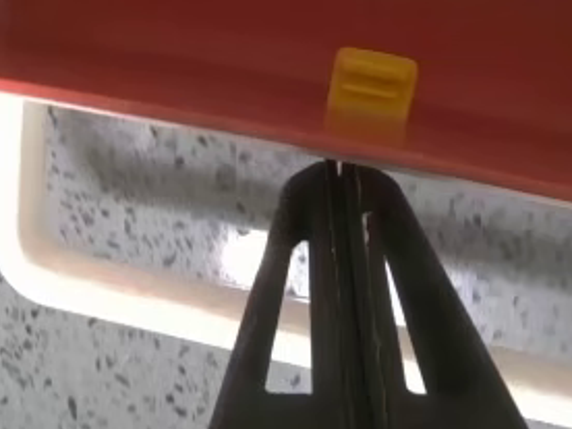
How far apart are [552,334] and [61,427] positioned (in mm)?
150

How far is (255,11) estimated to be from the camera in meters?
0.147

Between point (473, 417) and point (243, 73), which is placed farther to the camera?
point (243, 73)

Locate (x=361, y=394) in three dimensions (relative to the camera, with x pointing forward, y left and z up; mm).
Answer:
(79, -9, -21)

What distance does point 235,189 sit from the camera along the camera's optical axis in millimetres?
180

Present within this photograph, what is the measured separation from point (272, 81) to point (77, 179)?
0.236 feet

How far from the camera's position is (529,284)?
0.574ft

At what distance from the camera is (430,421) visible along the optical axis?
0.075 m

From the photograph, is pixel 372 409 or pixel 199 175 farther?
pixel 199 175

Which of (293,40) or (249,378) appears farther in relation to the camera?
(293,40)

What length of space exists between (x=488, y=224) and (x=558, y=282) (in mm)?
24

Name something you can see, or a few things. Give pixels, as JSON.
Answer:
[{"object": "handle", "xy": [104, 280]}]

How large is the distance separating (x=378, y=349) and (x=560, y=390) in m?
0.101

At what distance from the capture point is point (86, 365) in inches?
8.00

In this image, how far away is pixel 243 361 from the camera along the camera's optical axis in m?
0.085

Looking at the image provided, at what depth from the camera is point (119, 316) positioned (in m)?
0.182

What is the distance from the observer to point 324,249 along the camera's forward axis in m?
0.101

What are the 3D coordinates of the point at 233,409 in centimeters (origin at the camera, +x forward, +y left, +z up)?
(7.9, 0.6, -2.3)
